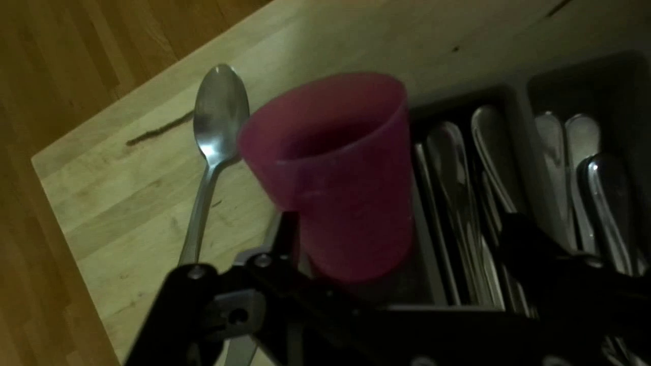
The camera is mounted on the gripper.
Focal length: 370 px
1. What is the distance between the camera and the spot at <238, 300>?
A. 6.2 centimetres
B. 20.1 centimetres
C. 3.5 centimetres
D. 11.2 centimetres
D
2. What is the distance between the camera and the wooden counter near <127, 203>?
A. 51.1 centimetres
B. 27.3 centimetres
B
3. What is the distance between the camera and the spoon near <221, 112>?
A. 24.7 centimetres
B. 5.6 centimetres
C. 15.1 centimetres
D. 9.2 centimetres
A
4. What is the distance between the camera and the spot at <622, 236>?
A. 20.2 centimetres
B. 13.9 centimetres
A
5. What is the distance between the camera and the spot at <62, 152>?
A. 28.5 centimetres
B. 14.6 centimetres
A
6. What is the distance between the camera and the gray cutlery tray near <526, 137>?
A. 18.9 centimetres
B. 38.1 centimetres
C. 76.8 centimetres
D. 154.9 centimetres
A
